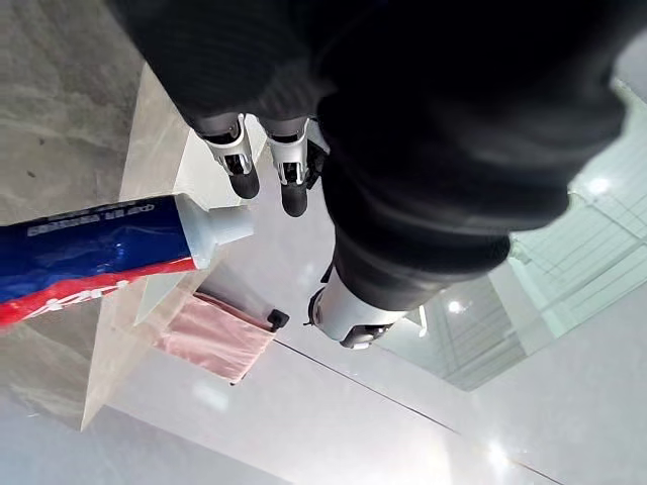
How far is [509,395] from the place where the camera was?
1035 mm

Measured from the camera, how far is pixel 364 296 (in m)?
0.09

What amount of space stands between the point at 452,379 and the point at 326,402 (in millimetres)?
450

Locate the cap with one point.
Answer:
[218,226]

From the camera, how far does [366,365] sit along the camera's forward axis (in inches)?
38.93

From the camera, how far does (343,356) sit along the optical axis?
97.7 cm

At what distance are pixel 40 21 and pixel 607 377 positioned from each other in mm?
1388

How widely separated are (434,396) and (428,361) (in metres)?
0.16

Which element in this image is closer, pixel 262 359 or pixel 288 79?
pixel 288 79

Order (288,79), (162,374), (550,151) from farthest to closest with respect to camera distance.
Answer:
(162,374) → (288,79) → (550,151)

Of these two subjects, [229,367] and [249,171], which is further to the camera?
[229,367]

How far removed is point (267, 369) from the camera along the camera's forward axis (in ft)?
3.44

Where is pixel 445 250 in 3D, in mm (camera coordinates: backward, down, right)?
(-66, 0, 24)

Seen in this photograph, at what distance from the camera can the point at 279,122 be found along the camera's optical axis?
0.368 feet

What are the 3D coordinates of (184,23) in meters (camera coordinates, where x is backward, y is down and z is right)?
(-0.065, -0.049, -0.032)

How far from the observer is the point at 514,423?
110.4cm

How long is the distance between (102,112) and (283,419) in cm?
127.1

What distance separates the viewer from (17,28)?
0.14 metres
